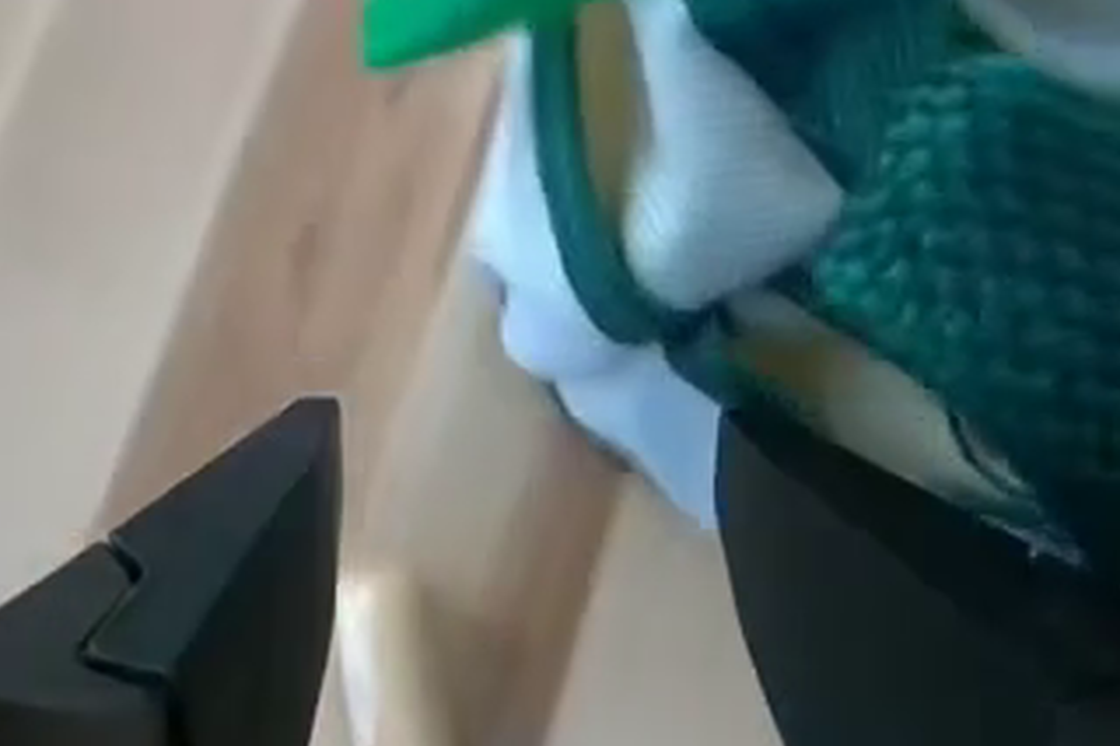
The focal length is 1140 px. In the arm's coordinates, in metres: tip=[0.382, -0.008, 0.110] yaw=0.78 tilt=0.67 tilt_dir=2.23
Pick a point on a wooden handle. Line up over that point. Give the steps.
Wooden handle: at (393, 698)
Spot straight below the gripper: (438, 551)
Gap right in the picture ≈ -0.008 m
Gap up in the picture ≈ -0.024 m
Picture right, in the arm's axes = (cos(yaw), sin(yaw)) = (cos(0.78), sin(0.78)) = (0.711, 0.703)
Picture up, in the arm's axes = (-sin(yaw), cos(yaw)) = (-0.703, 0.711)
Move = gap right * picture right + gap up * picture up = -0.008 * (0.711, 0.703) + (-0.024) * (-0.703, 0.711) = (0.011, -0.023) m
Target = tip + move = (0.382, -0.008) + (0.011, -0.023) = (0.393, -0.031) m
Length of the move = sqrt(0.011^2 + (-0.023)^2) = 0.025 m
Lined up already (within 0.02 m)? 0.025 >= 0.02, so no
